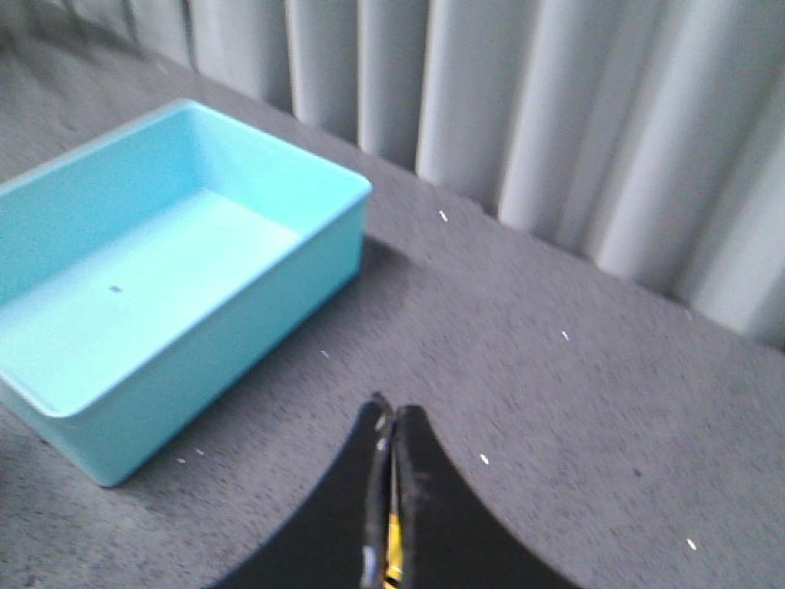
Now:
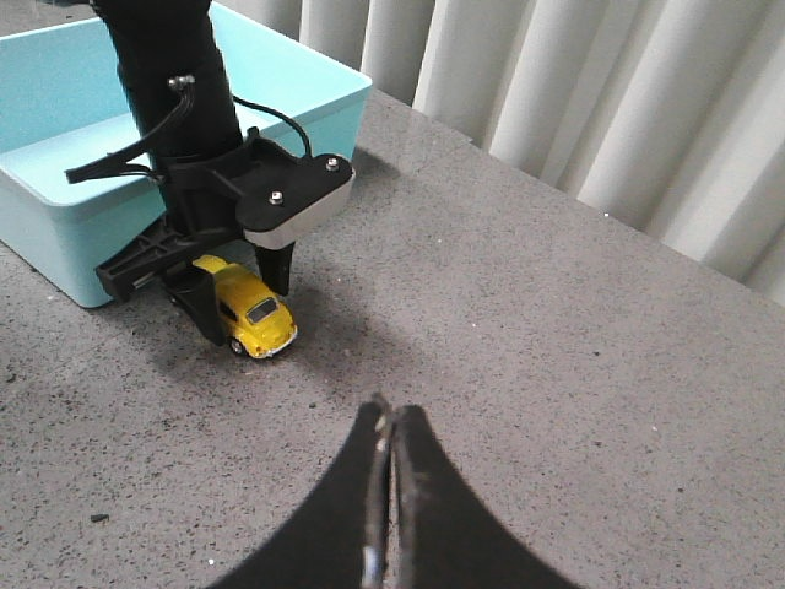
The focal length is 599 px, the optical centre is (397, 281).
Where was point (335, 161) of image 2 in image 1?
moved
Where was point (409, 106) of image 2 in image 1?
[413, 172]
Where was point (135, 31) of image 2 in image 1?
moved
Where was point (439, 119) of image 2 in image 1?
[446, 186]
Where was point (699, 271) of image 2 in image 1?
[742, 346]
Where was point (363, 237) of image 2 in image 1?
[377, 350]
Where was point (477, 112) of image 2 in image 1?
[487, 179]
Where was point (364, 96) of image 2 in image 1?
[365, 203]
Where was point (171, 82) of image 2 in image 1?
moved
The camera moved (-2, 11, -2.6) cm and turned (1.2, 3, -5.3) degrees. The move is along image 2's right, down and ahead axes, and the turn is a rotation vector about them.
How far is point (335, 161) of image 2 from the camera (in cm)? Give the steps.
In image 1: it moved, so can't triangulate
Depth ≈ 33.9 cm
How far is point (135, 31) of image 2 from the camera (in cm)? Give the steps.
In image 1: it moved, so can't triangulate
Depth ≈ 29.0 cm
